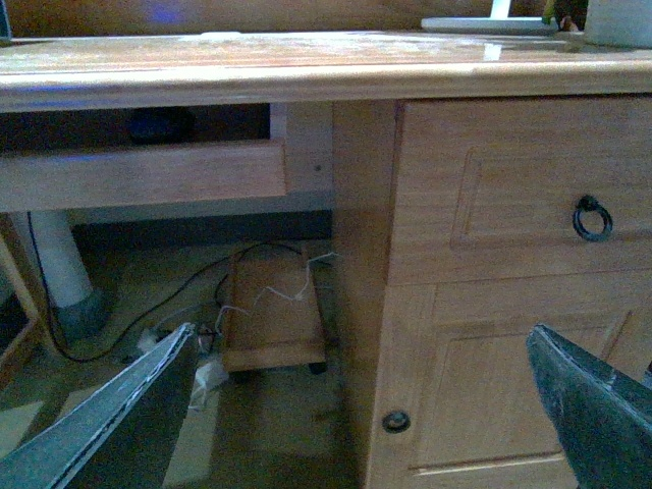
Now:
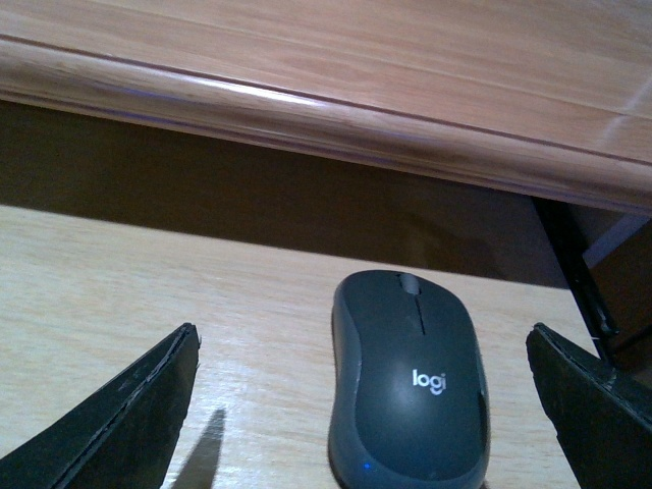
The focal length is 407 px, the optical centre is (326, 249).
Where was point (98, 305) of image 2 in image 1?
out of view
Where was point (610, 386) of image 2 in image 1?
on the gripper
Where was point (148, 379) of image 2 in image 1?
on the gripper
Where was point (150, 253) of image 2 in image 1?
out of view
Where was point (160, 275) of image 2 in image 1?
out of view
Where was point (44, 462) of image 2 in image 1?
on the gripper
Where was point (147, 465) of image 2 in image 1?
on the gripper
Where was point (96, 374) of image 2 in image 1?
out of view
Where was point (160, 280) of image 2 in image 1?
out of view
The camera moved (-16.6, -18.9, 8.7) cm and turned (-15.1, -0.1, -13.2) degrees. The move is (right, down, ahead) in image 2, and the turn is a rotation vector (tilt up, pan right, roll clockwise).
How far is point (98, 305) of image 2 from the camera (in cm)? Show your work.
Match in image 1: out of view, so can't triangulate
Estimated depth ≈ 16.4 cm
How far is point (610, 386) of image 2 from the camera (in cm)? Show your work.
Match in image 1: it moves with the camera, so can't triangulate
Estimated depth ≈ 7.6 cm
